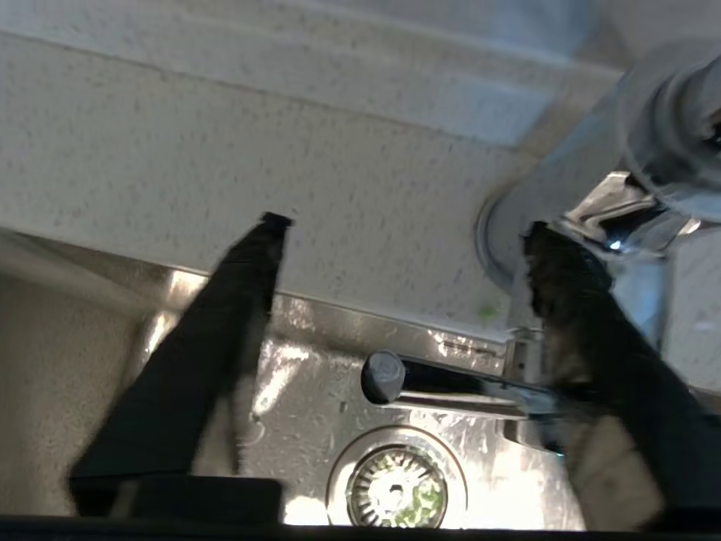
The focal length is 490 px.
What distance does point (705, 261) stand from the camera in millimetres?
231

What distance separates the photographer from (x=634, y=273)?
145mm

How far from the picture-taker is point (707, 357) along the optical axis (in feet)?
0.739

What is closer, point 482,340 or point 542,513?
point 482,340

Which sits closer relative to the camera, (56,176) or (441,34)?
(441,34)

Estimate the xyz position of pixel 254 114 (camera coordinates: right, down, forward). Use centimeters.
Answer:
(-5.1, -7.4, 23.3)

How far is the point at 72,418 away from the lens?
1.095 feet

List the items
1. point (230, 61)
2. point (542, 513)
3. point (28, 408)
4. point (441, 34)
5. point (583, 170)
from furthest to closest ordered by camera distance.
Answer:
point (542, 513), point (28, 408), point (230, 61), point (441, 34), point (583, 170)

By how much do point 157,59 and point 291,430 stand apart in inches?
11.87

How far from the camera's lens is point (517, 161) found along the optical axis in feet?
0.760

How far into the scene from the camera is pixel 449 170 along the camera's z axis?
23.1 centimetres

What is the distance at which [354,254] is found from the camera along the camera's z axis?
224 mm

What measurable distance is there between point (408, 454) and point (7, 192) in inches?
13.31

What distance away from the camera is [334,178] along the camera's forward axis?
0.229 metres

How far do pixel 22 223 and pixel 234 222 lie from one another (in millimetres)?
96

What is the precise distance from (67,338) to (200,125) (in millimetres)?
170

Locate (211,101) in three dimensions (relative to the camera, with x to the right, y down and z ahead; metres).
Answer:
(-0.071, -0.081, 0.234)
